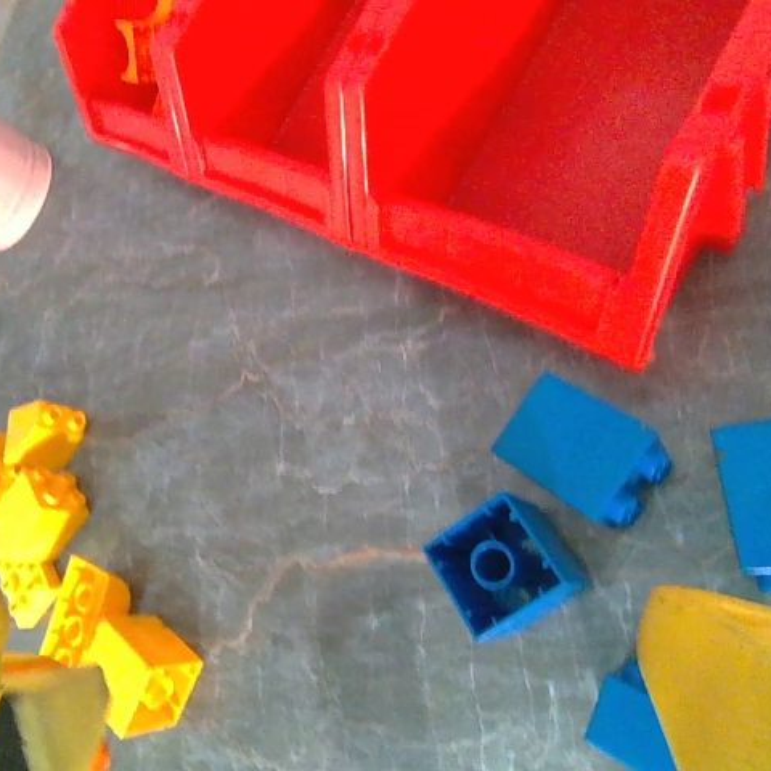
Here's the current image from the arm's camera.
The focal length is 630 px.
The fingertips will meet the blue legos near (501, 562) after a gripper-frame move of 5.4 centimetres right, 6.2 centimetres down and 7.9 centimetres forward.
